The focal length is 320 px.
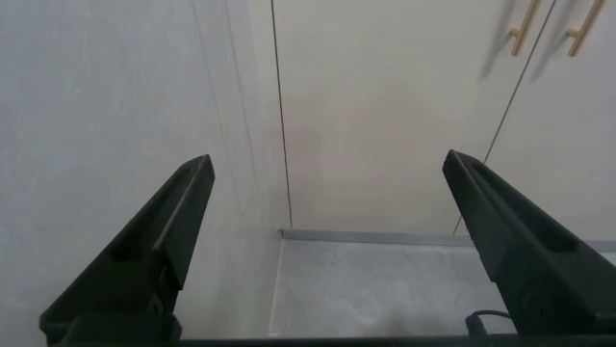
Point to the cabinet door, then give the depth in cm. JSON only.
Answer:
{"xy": [386, 115], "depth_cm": 57.2}

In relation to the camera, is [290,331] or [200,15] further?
[290,331]

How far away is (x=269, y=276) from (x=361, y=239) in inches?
11.87

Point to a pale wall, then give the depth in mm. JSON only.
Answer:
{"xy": [96, 96], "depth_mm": 164}

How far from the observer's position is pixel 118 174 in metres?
0.185

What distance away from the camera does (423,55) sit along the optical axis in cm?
50.1

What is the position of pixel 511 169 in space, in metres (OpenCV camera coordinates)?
(0.410, -0.019, 0.635)

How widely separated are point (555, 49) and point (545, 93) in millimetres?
75

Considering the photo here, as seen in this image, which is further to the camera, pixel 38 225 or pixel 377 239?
pixel 377 239

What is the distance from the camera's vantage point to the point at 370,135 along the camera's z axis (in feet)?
1.974

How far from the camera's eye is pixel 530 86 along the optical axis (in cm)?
52.3

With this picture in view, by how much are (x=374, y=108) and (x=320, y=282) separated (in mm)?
464

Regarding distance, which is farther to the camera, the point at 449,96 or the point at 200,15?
the point at 449,96

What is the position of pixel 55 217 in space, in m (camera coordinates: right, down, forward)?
(-0.118, 0.018, 0.144)

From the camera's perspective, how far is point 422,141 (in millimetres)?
606

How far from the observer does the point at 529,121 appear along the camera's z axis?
0.565 meters

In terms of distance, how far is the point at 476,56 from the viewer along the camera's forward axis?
49.8 centimetres

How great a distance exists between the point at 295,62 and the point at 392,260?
1.886 feet

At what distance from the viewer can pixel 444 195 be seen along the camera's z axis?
699 millimetres
